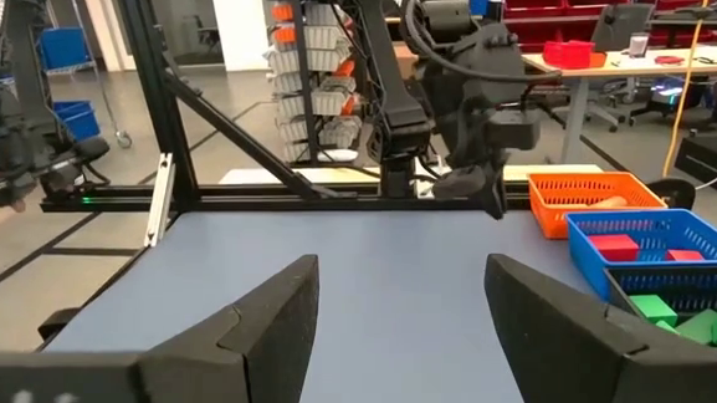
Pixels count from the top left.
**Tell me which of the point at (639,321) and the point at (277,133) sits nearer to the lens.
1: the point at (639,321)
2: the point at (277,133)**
1

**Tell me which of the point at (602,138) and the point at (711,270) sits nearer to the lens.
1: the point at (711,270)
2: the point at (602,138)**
1

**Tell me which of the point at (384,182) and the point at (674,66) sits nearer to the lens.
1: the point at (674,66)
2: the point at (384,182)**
2

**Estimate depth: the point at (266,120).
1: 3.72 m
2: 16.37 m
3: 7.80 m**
1

